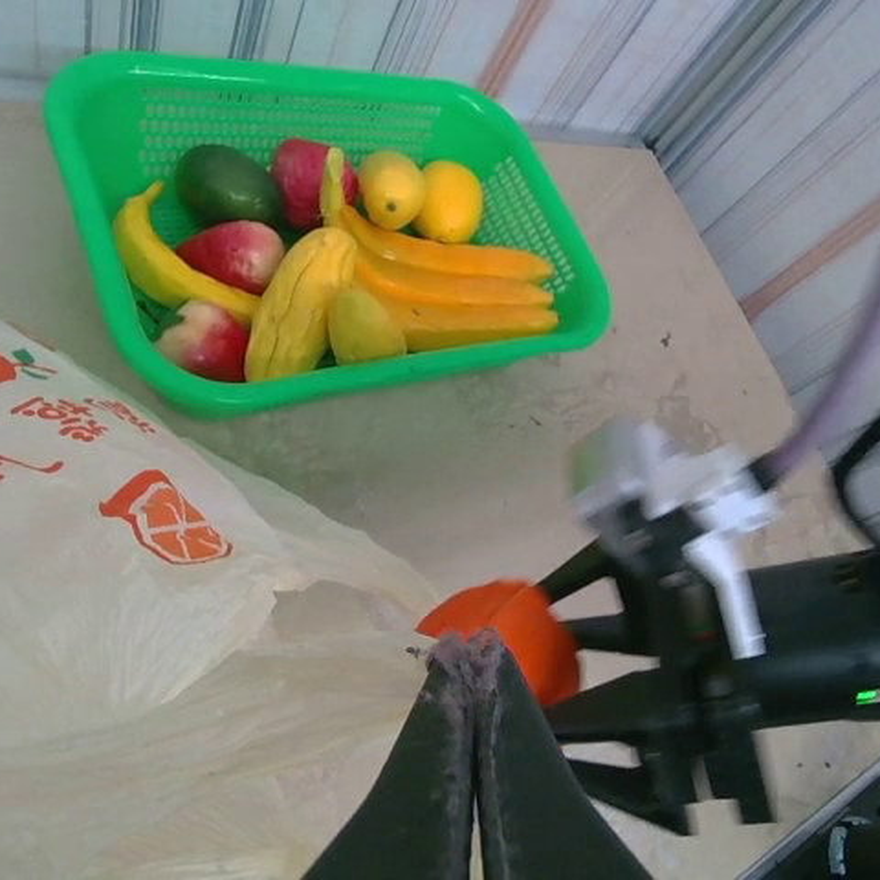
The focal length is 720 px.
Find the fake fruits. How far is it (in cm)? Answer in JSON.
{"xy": [325, 257], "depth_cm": 46.5}
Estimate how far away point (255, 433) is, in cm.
49.4
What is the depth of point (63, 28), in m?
0.537
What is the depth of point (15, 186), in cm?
49.5
